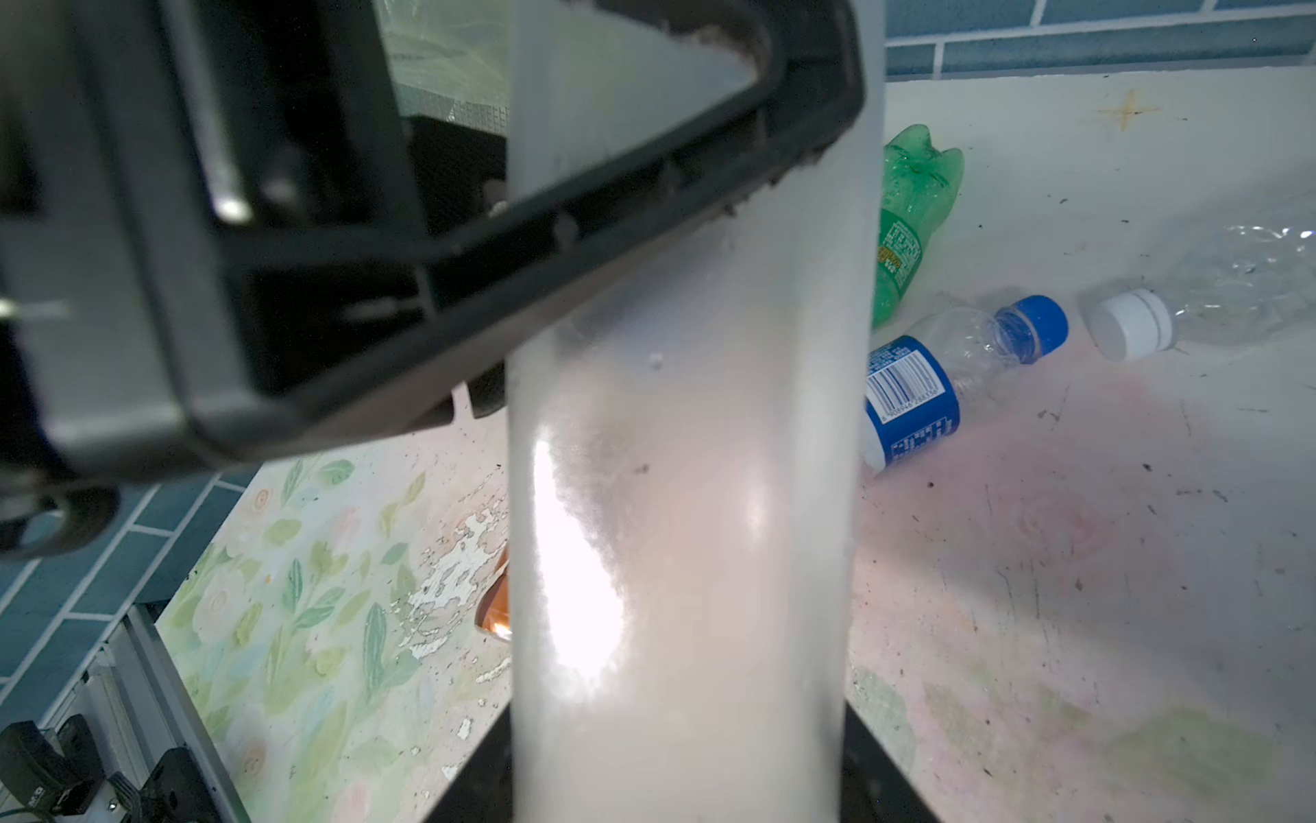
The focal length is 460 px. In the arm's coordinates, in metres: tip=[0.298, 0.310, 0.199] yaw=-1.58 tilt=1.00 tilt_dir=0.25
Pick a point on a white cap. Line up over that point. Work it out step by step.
White cap: pixel (1131, 324)
Where the gripper would land: (795, 693)
Offset right in the image ≈ 0.189 m
Offset up in the image ≈ 0.150 m
Image right, in the arm's axes = (cos(yaw), sin(yaw)) = (cos(-1.58), sin(-1.58)) = (-0.009, -1.000)
Image up, in the arm's axes = (-sin(yaw), cos(yaw)) = (1.000, -0.009)
Move = offset right · image right + offset up · image up = 0.189 · (-0.009, -1.000) + 0.150 · (1.000, -0.009) = (0.148, -0.190) m
Goal = tip + move = (0.298, 0.310) + (0.148, -0.190) = (0.446, 0.120) m
Length of the move = √(0.148² + (-0.190)²) = 0.241 m
Lined up to begin with (within 0.02 m)? 0.241 ≥ 0.02, so no
